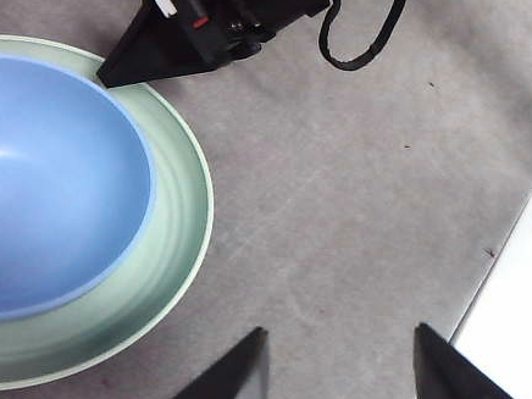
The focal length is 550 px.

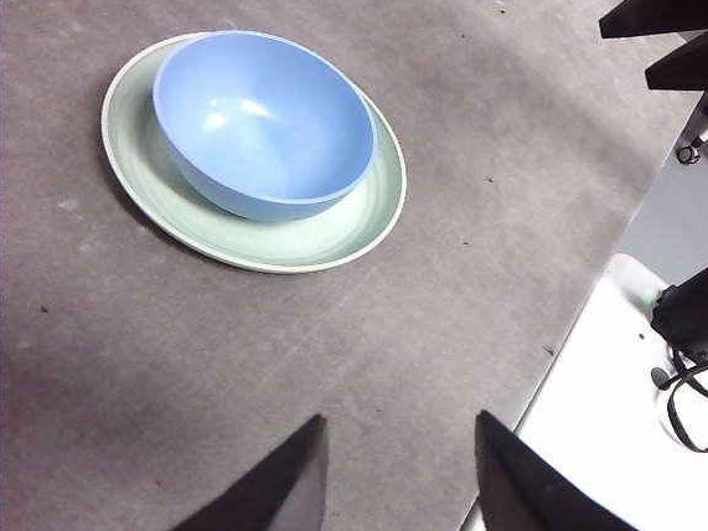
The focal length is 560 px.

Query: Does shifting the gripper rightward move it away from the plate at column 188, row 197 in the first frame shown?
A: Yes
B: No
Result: A
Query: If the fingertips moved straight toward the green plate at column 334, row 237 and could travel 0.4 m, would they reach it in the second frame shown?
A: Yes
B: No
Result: A
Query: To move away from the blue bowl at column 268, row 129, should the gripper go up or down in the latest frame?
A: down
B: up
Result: A
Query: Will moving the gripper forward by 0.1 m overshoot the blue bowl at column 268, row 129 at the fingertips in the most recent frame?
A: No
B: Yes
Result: A
